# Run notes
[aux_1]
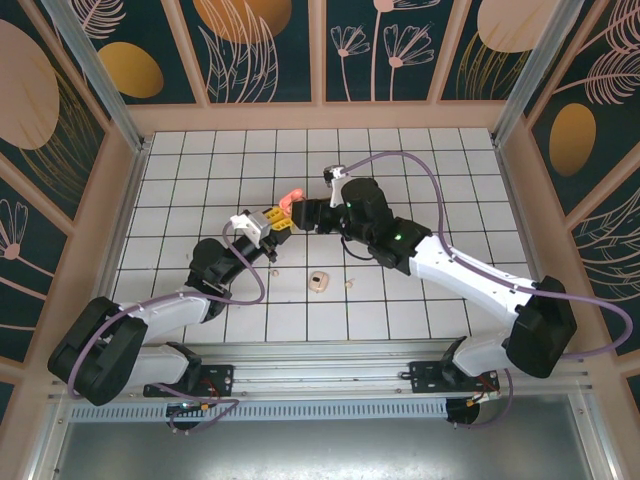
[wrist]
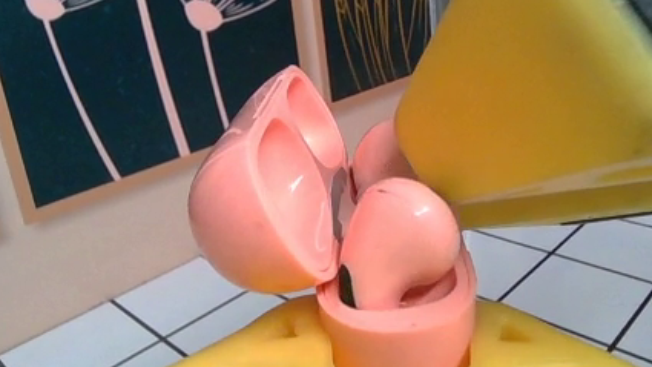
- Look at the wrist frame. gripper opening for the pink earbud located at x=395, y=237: 1.5 centimeters.
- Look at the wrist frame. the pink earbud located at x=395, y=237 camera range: 7.4 centimeters.
